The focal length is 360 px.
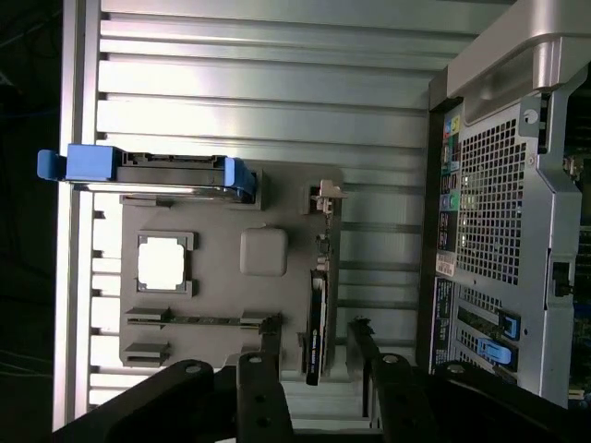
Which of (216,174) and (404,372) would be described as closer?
(404,372)

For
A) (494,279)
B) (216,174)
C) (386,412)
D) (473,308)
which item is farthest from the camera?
(473,308)

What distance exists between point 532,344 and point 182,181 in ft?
0.756

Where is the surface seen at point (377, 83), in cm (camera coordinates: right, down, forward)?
(8.4, -14.4, 36.7)

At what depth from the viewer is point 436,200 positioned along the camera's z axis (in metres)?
0.356

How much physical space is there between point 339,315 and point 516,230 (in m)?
0.193

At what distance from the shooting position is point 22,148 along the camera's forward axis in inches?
49.26

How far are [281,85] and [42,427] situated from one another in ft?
5.106

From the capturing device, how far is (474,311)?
0.315 metres

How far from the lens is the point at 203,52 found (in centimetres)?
36.5

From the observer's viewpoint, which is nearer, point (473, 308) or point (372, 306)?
point (473, 308)

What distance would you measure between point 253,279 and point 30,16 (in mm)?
1457

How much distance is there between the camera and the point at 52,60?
1.241 metres

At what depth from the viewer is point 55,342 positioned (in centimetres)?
37.2

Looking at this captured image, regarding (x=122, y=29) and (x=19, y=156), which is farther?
(x=19, y=156)

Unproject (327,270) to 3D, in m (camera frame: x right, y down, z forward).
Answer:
(0.026, 0.036, 0.289)

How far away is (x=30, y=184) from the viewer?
1.252 m

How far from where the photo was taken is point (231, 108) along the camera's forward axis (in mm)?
367

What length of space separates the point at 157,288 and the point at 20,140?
1.270 m

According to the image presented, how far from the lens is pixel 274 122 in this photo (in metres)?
0.368

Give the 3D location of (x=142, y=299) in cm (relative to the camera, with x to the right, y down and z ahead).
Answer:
(-15.2, 7.3, 36.1)

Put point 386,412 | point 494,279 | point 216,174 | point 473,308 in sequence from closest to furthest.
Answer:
point 386,412
point 216,174
point 494,279
point 473,308

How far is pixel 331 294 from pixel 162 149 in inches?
8.77
